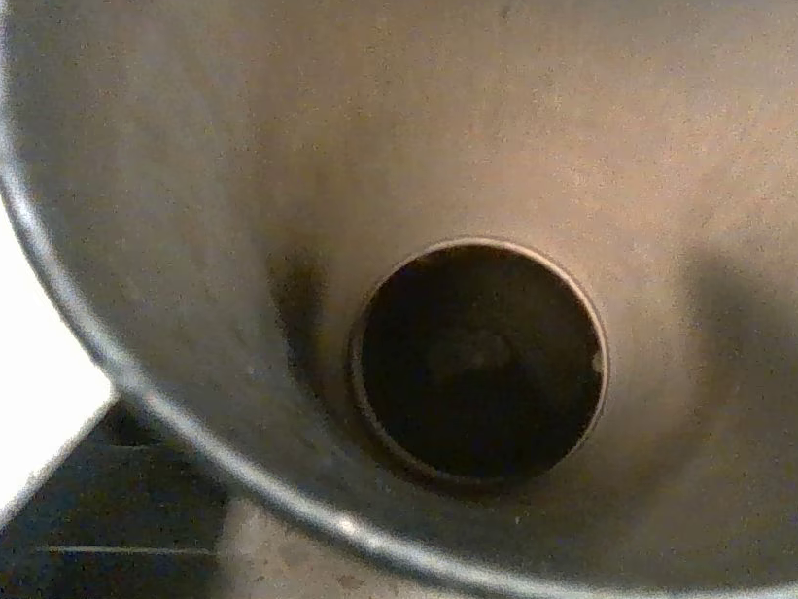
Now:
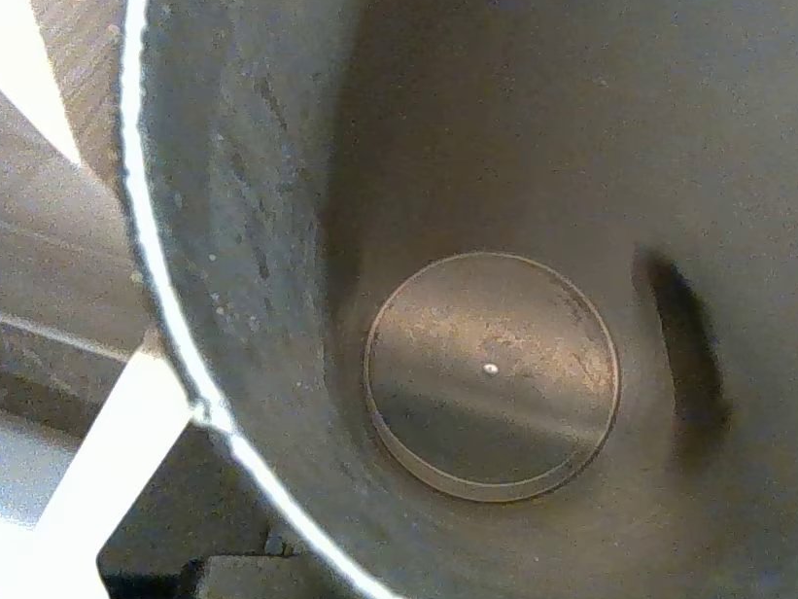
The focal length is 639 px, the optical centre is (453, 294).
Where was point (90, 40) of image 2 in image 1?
out of view
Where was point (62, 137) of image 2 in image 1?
out of view
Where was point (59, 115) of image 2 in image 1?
out of view
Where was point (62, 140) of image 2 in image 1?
out of view
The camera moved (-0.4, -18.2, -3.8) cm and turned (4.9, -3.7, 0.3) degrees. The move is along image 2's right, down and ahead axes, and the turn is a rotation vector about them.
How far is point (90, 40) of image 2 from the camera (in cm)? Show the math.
Same point in image 1: out of view, so can't triangulate
Estimated depth ≈ 20.2 cm
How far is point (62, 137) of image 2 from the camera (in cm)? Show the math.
Same point in image 1: out of view, so can't triangulate
Estimated depth ≈ 20.3 cm
